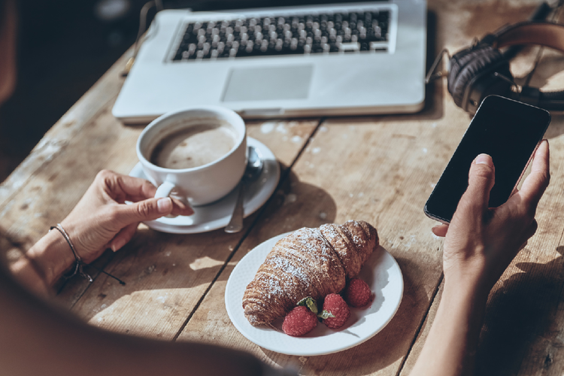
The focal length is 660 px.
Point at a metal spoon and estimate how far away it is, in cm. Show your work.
Position in the image: (243, 185)
Opposite edges: (230, 233), (256, 150)
Size in pixels = sqrt((256 - 230)^2 + (233 - 150)^2) = 87 px
Actual size: about 9.5 cm
Distance = focal length * actual size / size in pixels = 660 * 9.5 / 87 = 72.1 cm
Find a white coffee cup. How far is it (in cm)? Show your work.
Position in the image: (196, 175)
Opposite edges: (141, 162), (246, 147)
Size in pixels = sqrt((246 - 141)^2 + (162 - 147)^2) = 106 px
Actual size: about 10.8 cm
Distance = focal length * actual size / size in pixels = 660 * 10.8 / 106 = 67.2 cm
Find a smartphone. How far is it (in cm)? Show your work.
Position in the image: (495, 141)
Opposite edges: (432, 217), (534, 106)
Size in pixels = sqrt((534 - 432)^2 + (217 - 106)^2) = 151 px
Actual size: about 13.8 cm
Distance = focal length * actual size / size in pixels = 660 * 13.8 / 151 = 60.3 cm
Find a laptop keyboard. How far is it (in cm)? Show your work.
Position in the image: (286, 35)
Opposite edges: (180, 43), (386, 29)
Size in pixels = sqrt((386 - 180)^2 + (43 - 29)^2) = 206 px
Actual size: about 28.1 cm
Distance = focal length * actual size / size in pixels = 660 * 28.1 / 206 = 90.0 cm
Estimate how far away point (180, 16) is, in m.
0.993
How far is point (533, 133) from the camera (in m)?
0.601
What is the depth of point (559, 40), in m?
0.763
